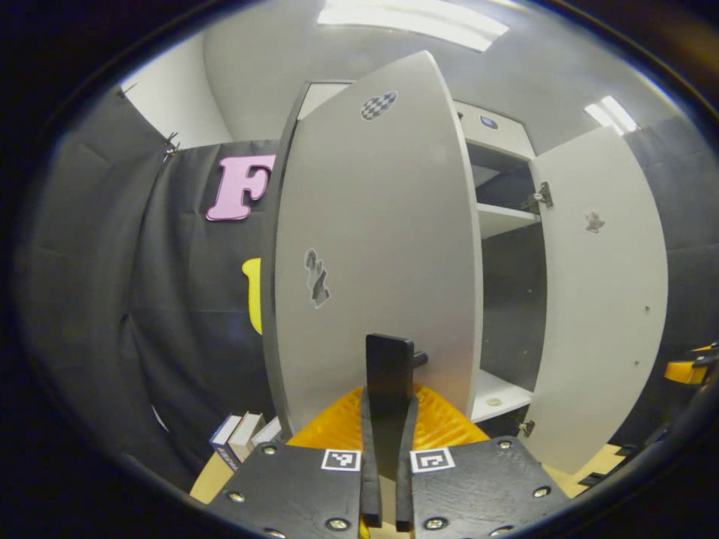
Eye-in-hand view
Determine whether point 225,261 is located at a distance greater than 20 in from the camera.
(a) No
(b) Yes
(a) No
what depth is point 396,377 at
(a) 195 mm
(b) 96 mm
(b) 96 mm
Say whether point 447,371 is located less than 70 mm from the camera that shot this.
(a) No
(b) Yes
(a) No
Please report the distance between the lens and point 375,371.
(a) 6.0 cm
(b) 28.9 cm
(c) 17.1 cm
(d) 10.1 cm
(d) 10.1 cm
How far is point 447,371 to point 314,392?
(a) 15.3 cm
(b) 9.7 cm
(b) 9.7 cm
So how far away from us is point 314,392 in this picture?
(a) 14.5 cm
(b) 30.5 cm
(a) 14.5 cm
